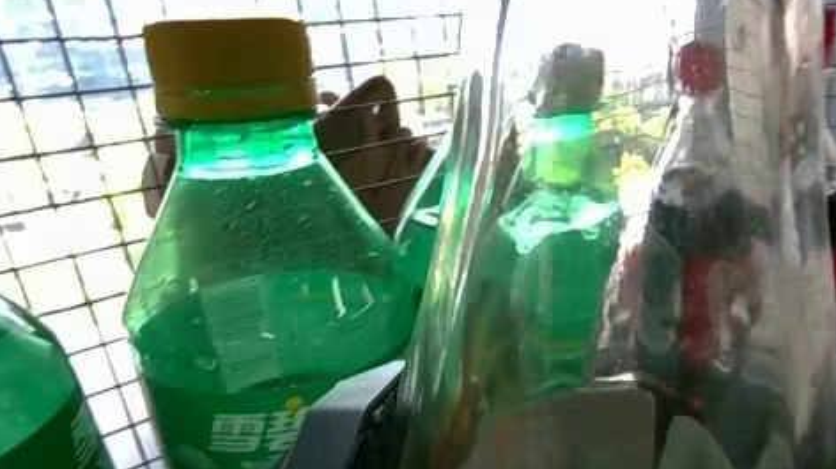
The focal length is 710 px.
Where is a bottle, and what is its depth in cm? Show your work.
Location: (270, 294)
Edges: (130, 293), (370, 218)
Size in pixels = √((370 - 130)² + (293 - 218)²) = 251 px
True size ≈ 4.9 cm
Distance = focal length · true size / size in pixels = 710 · 4.9 / 251 = 13.9 cm
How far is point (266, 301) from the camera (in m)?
0.13
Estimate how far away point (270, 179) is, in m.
0.14
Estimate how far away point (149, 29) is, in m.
0.12
